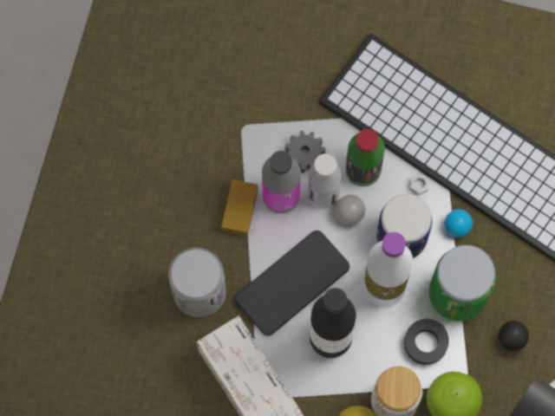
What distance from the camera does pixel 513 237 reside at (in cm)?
248.1

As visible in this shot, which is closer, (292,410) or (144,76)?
(292,410)

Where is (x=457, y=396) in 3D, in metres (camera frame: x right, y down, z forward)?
(0.241, 0.253, 2.346)

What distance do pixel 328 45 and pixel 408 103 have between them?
0.151 m

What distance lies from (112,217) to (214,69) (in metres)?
0.267

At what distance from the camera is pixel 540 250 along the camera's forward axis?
8.079 feet

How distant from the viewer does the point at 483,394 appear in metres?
2.418

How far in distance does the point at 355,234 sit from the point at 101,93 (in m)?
0.426

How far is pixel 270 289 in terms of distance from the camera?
245.1cm

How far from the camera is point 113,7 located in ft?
8.472

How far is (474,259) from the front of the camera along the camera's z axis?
92.36 inches

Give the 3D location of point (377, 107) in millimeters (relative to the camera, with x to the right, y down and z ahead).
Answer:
(144, -145, 2519)

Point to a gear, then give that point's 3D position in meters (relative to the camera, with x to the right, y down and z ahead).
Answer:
(305, 145), at (0.040, -0.090, 2.498)

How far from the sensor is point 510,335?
2399 mm

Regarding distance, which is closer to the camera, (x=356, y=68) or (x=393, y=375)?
(x=393, y=375)

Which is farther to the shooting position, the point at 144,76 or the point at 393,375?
the point at 144,76

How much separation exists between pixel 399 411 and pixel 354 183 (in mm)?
358

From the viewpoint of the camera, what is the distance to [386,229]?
2.379 m
